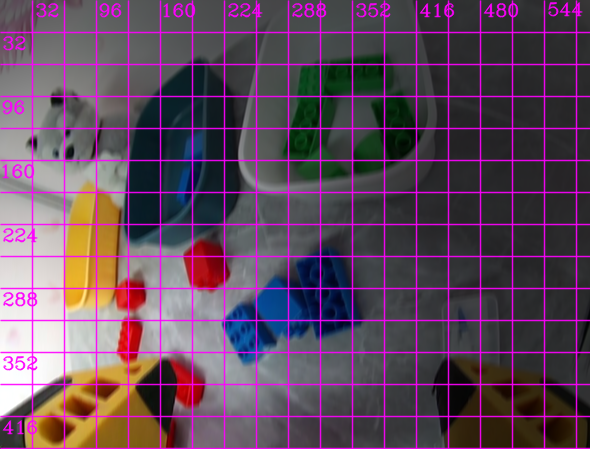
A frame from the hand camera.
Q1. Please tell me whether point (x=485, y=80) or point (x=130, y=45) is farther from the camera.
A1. point (x=130, y=45)

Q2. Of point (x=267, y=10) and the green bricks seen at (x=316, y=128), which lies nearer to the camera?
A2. green bricks seen at (x=316, y=128)

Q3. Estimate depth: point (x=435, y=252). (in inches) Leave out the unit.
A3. 8.5

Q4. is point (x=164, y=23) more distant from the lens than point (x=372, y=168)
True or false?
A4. true

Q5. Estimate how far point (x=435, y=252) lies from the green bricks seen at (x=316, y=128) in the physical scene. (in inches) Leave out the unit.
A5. 5.8

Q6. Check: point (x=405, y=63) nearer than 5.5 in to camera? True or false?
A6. false

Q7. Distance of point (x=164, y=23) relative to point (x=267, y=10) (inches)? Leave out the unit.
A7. 6.4

